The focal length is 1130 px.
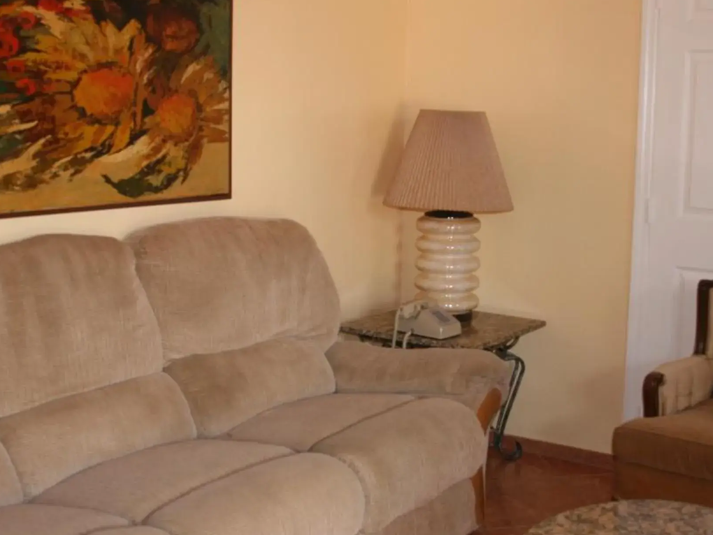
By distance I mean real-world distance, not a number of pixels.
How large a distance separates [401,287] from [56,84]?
219cm

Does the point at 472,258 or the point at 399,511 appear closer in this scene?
the point at 399,511

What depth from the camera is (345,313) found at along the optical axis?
4.74m

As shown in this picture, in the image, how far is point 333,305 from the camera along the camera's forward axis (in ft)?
13.3

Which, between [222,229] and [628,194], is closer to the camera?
[222,229]

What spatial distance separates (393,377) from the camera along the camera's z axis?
3.83m

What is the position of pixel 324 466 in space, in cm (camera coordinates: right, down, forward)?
(-9, 54, 306)

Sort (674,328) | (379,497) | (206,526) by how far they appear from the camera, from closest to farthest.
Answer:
(206,526) → (379,497) → (674,328)

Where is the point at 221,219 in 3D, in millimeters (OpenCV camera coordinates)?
(-457, -162, 3794)

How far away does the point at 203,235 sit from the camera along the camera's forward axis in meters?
3.64

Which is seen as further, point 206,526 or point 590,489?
point 590,489

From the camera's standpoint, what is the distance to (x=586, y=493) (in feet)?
14.1

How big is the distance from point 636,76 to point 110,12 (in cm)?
206

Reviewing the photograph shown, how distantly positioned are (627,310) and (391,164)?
1210 millimetres

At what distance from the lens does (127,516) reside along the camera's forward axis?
2.72m

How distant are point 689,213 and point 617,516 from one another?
187cm

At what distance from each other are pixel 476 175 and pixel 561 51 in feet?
2.26

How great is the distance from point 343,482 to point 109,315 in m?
0.83

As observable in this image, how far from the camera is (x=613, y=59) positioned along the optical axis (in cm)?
444

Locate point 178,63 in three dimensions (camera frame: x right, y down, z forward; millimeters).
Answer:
(-593, -681, 3750)

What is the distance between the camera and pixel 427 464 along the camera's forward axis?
334cm

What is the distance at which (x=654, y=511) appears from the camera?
278cm

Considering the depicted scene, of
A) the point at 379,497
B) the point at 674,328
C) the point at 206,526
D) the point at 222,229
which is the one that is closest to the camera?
the point at 206,526
